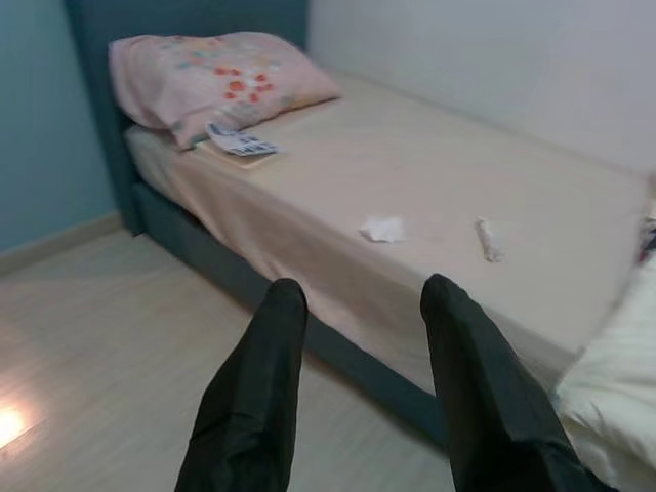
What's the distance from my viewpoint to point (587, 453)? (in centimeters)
56.1cm
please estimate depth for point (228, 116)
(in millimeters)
1102mm
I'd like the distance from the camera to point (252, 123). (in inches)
46.3in
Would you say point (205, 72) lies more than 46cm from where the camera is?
yes
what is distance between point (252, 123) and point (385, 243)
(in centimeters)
59.3cm
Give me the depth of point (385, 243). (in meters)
0.817m
